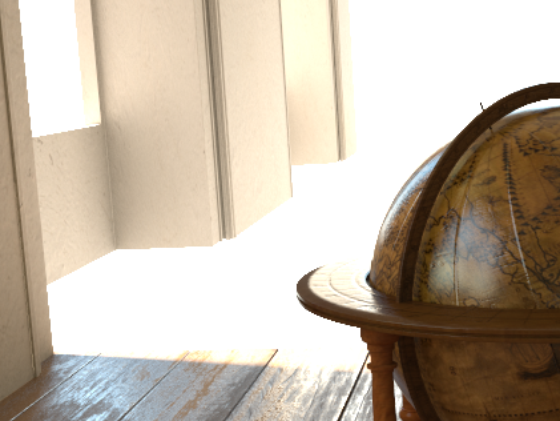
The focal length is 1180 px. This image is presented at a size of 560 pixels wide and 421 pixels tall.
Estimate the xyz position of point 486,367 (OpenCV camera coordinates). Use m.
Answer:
(0.45, 0.34, 2.61)

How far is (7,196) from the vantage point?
19.5 feet

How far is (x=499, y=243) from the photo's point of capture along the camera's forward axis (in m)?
2.59

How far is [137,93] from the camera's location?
10.4m

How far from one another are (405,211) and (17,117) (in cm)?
394

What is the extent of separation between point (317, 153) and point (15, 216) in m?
12.3

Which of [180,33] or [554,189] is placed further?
[180,33]

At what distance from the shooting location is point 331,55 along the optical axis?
18160 millimetres

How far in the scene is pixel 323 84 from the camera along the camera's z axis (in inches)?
707

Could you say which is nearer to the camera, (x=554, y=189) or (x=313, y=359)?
(x=554, y=189)

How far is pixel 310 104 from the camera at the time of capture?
1805 cm

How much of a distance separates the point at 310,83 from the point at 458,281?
15513mm

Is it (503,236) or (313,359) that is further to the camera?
(313,359)

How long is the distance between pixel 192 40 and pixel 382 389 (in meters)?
7.84

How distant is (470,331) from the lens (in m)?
2.41

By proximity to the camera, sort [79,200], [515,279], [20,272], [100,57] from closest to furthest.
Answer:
[515,279], [20,272], [79,200], [100,57]

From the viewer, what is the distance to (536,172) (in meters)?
2.64

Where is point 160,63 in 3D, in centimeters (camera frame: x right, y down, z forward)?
(-105, -128, 1029)

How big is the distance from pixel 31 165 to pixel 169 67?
12.9 ft

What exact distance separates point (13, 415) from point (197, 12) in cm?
551

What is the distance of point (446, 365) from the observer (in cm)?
268

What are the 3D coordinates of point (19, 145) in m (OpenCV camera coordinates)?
(-1.41, -0.35, 6.34)

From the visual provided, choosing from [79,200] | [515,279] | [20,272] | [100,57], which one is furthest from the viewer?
[100,57]
